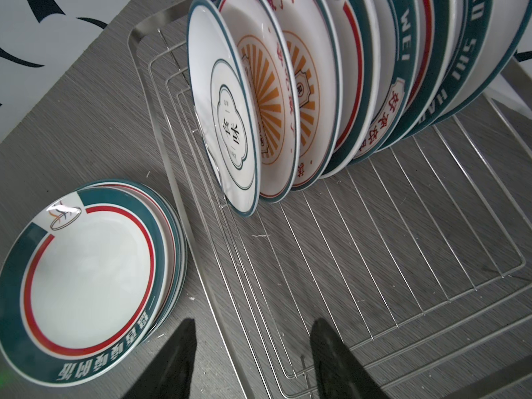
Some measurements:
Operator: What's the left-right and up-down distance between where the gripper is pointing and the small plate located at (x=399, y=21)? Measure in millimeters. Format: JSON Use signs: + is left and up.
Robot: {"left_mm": -100, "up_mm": 122}
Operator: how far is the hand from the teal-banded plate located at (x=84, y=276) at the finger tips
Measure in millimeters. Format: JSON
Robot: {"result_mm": 292}
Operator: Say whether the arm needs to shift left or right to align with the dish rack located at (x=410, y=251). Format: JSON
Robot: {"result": "right"}
